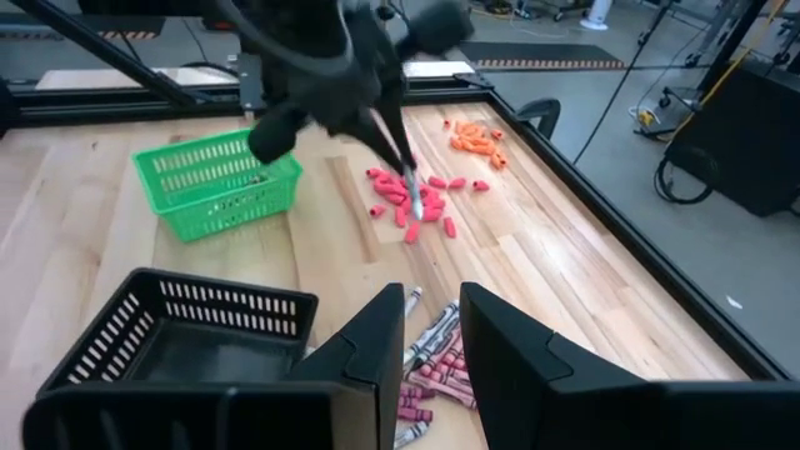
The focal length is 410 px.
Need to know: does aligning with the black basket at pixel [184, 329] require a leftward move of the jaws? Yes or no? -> Yes.
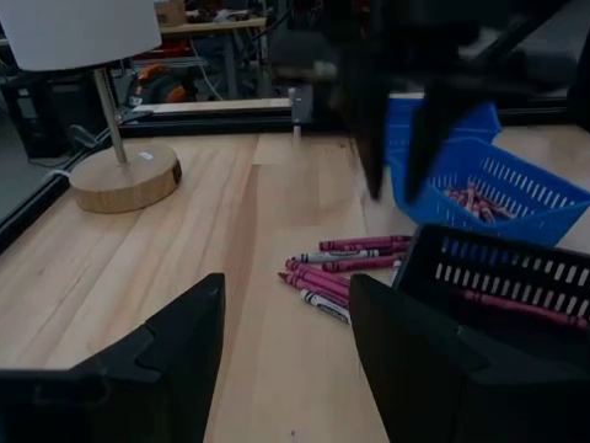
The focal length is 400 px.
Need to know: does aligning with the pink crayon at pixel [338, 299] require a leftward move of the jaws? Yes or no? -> No.
